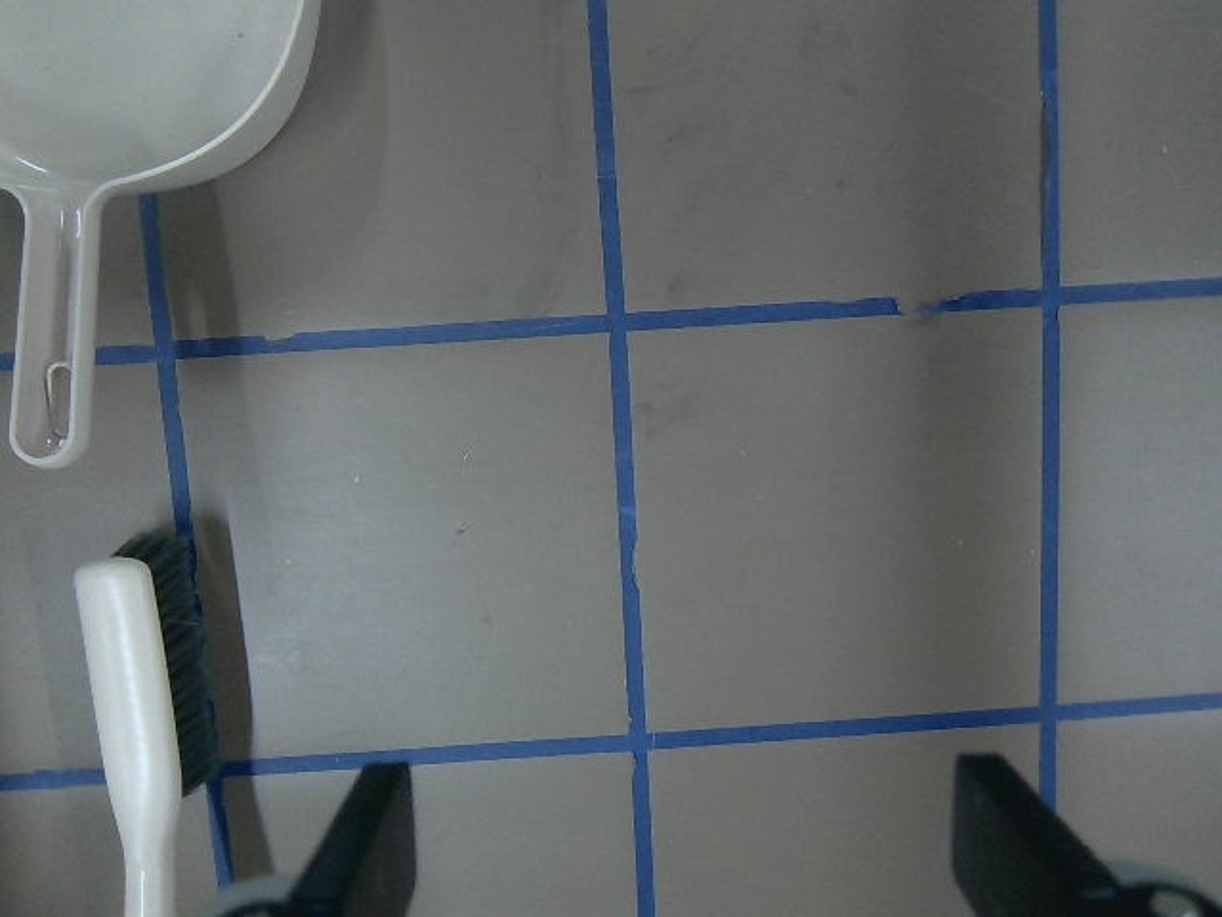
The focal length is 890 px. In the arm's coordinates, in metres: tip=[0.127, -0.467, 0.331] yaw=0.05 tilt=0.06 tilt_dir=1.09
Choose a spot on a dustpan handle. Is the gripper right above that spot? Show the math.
Dustpan handle: pixel (58, 306)
Going straight down, the gripper lands at: (625, 531)
Error right in the image ≈ -0.255 m
Error up in the image ≈ 0.121 m
Image right, in the arm's axes = (cos(yaw), sin(yaw)) = (cos(0.05), sin(0.05)) = (0.999, 0.050)
Image up, in the arm's axes = (-sin(yaw), cos(yaw)) = (-0.050, 0.999)
Move = error right · image right + error up · image up = -0.255 · (0.999, 0.050) + 0.121 · (-0.050, 0.999) = (-0.261, 0.108) m
Goal = tip + move = (0.127, -0.467) + (-0.261, 0.108) = (-0.134, -0.359) m
Distance to move = √((-0.261)² + 0.108²) = 0.282 m
Lined up (within 0.02 m)? 0.282 ≥ 0.02, so no
